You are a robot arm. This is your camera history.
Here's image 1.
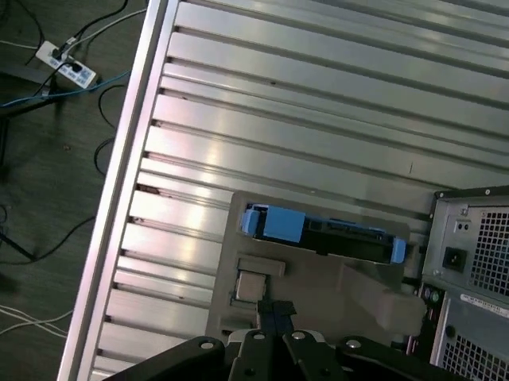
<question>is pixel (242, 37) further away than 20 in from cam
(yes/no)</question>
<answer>no</answer>
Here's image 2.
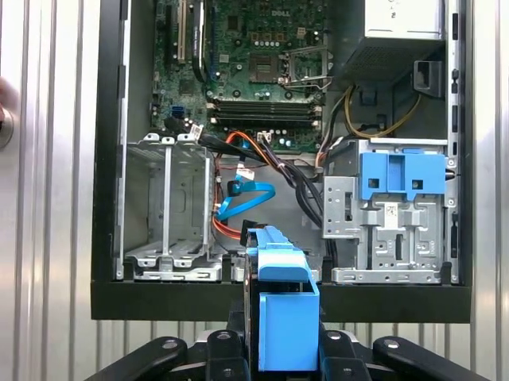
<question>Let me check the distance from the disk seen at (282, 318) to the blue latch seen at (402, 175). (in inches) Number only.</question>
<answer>9.6</answer>
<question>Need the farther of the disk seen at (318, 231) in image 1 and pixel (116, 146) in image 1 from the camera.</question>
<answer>pixel (116, 146) in image 1</answer>
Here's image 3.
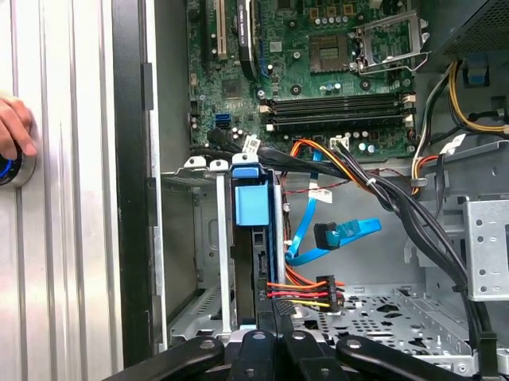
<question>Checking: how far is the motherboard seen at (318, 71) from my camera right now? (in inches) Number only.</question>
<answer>13.5</answer>
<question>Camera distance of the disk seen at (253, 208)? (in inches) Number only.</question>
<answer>8.2</answer>
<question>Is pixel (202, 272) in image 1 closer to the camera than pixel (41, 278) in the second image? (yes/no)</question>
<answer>yes</answer>
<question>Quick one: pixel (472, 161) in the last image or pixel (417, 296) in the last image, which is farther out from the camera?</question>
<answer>pixel (417, 296) in the last image</answer>
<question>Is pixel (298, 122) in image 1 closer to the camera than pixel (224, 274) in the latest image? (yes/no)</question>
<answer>no</answer>
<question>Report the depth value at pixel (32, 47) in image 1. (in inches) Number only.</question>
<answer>48.2</answer>
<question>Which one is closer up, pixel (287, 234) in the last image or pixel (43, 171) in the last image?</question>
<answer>pixel (287, 234) in the last image</answer>
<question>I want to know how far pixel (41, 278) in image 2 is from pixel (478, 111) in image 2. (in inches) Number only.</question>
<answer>27.8</answer>
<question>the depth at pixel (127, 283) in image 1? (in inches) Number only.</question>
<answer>14.7</answer>
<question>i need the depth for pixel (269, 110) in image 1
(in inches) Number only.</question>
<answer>15.2</answer>
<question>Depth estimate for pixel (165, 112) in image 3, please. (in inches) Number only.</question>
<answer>11.3</answer>
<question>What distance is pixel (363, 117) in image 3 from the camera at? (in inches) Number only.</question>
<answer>12.1</answer>
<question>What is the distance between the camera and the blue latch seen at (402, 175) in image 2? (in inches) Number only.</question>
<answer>12.0</answer>
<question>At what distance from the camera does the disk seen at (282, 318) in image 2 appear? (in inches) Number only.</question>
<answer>4.3</answer>
